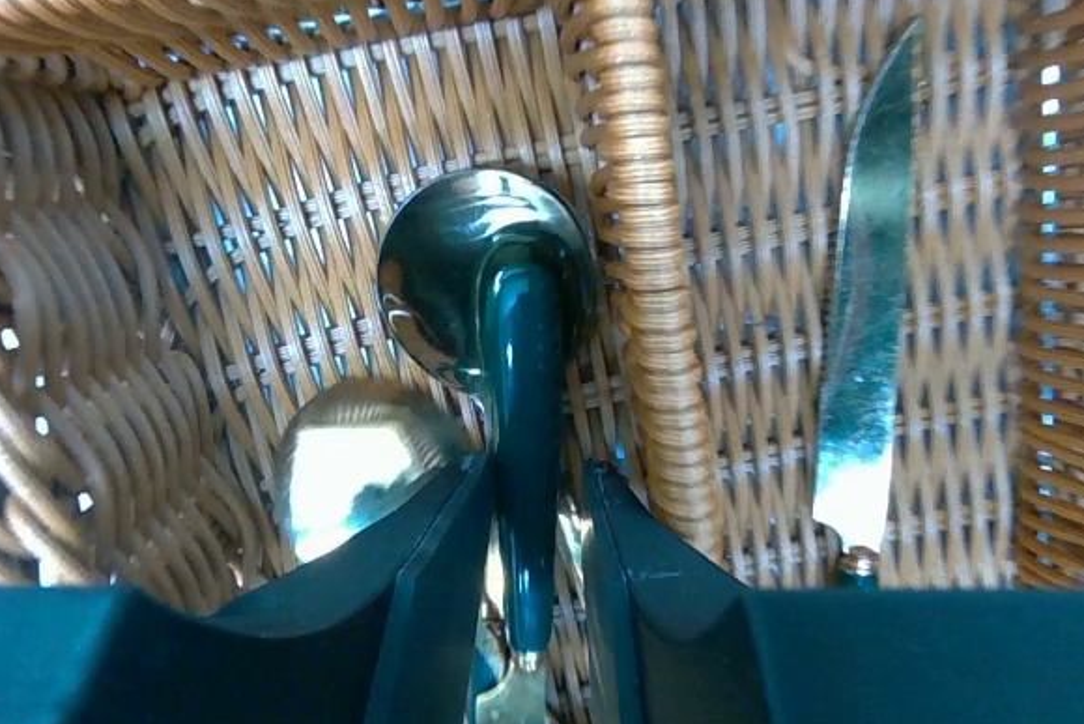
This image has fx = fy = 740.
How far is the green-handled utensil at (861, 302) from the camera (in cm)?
15.6
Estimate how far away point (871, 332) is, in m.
0.15
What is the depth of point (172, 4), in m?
0.09
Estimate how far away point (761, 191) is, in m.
0.15
